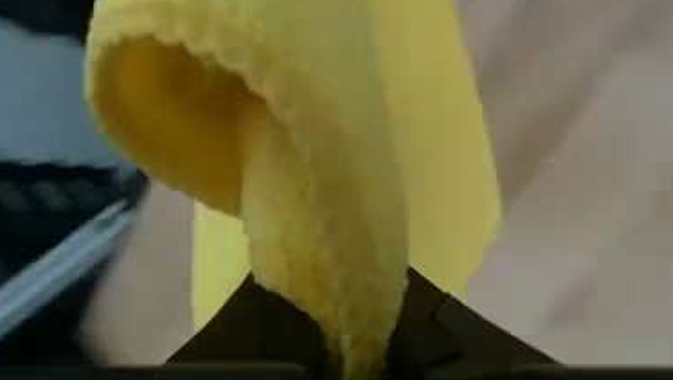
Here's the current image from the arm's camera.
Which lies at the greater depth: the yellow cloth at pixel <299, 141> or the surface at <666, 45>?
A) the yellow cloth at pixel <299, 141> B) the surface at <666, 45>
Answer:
B
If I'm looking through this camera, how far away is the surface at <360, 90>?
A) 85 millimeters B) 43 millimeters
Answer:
A
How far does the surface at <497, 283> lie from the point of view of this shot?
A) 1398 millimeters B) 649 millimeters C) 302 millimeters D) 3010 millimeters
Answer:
C
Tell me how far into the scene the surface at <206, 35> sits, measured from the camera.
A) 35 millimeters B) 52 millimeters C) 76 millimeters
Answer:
C
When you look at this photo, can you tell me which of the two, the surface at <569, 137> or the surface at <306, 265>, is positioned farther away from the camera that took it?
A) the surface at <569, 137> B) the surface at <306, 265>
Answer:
A
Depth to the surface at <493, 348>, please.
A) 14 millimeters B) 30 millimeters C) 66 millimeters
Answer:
C
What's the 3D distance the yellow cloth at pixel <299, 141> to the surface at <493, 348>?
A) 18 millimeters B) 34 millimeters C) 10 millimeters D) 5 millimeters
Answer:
B
